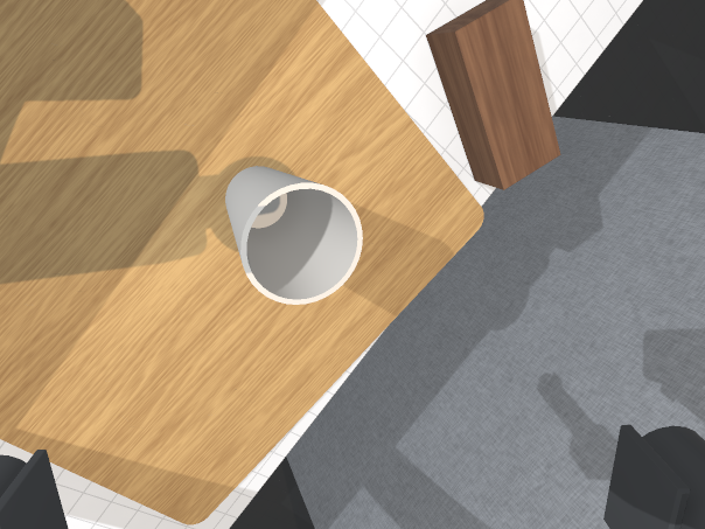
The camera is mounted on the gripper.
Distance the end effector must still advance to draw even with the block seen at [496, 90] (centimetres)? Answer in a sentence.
The along-axis distance from the fingertips to the block seen at [496, 90] works out to 29.9 cm.
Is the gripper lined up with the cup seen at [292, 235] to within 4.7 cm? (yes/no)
yes
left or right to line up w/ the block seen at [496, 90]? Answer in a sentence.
The block seen at [496, 90] is positioned to the gripper's right.
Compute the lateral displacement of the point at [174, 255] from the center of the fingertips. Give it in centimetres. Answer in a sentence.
The left-right offset of the point at [174, 255] with respect to the end effector is 10.1 cm left.
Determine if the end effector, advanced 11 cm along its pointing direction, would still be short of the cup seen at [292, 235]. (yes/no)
yes
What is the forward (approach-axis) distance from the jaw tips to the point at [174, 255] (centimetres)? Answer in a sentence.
Along the gripper's pointing direction, the point at [174, 255] lies ahead of the fingertips by 26.7 cm.
